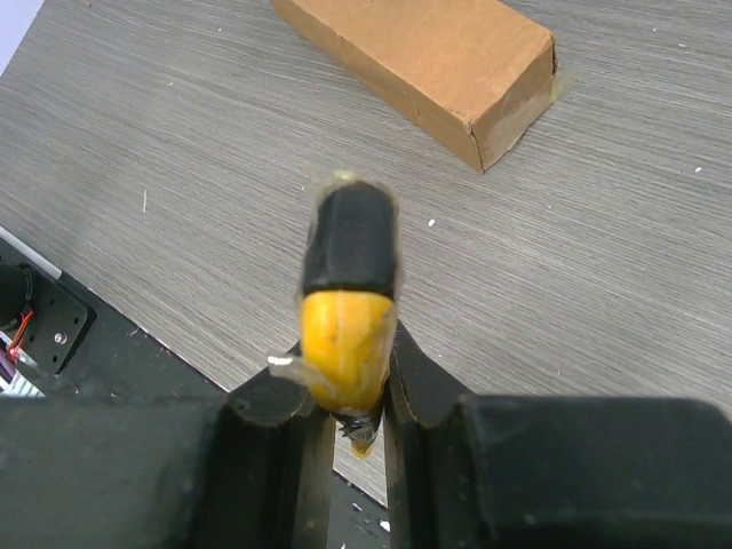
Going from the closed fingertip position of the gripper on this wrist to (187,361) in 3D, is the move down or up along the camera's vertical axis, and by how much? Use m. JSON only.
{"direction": "down", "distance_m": 0.056}

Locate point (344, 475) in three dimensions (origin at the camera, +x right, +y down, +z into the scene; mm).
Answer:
(-16, 141, 312)

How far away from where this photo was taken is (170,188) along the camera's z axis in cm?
42.1

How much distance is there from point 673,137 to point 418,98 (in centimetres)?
16.9

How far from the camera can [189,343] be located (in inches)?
14.83

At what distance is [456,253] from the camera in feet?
1.05

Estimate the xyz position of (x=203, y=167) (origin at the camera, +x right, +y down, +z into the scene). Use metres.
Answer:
(-0.152, -0.099, 0.413)

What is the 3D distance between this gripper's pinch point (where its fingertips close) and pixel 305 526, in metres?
0.08

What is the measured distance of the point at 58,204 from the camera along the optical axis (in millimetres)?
466

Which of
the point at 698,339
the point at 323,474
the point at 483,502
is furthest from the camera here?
the point at 698,339

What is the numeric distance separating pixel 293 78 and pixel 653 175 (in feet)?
0.98

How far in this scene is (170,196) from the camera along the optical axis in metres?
0.42

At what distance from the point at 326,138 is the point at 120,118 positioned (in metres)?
0.24

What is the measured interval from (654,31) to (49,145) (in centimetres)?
58.2

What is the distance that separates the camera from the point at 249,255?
14.78 inches

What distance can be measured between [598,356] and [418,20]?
0.794 feet

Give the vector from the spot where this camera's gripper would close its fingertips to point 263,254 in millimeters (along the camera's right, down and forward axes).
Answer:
(-84, -34, 222)

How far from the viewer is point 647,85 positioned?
0.30m

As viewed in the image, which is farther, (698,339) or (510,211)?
(510,211)

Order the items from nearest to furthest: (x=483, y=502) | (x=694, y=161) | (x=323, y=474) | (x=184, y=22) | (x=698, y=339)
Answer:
(x=483, y=502), (x=323, y=474), (x=698, y=339), (x=694, y=161), (x=184, y=22)

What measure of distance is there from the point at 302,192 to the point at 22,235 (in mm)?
333

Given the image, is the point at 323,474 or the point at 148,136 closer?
the point at 323,474

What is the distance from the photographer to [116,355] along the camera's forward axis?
1.303ft

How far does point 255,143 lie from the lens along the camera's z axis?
399 millimetres

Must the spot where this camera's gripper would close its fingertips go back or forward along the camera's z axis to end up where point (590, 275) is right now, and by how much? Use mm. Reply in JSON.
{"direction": "forward", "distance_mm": 139}

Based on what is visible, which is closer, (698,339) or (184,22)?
(698,339)

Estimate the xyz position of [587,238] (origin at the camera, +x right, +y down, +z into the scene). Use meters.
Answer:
(0.145, -0.024, 0.294)
